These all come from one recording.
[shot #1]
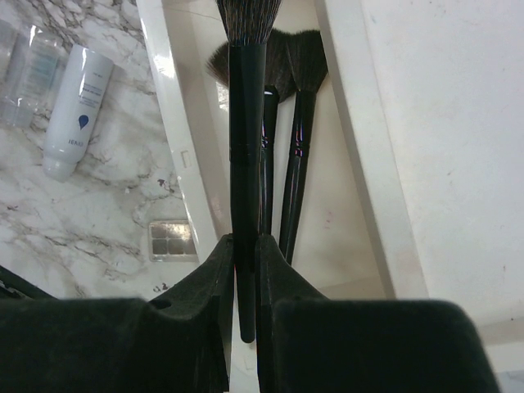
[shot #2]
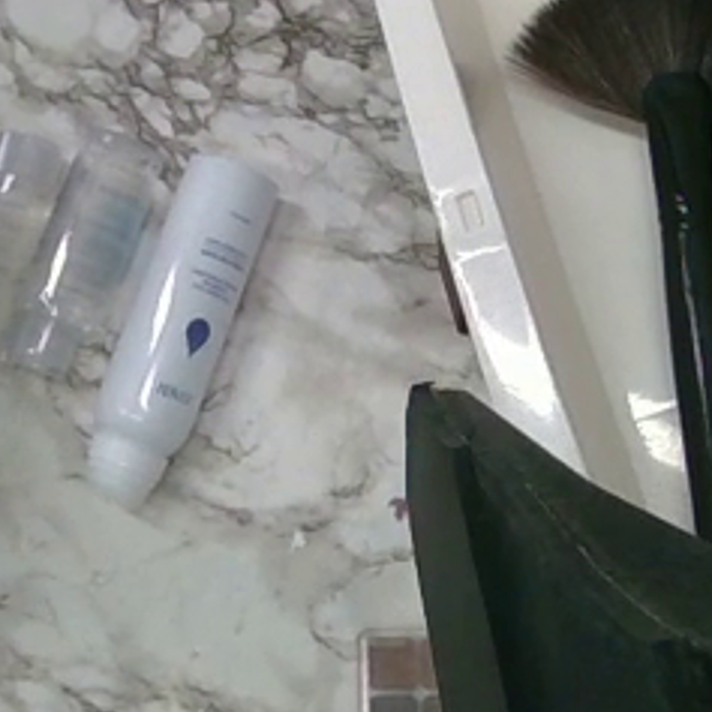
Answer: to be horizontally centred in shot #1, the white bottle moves right.
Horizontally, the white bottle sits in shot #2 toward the left.
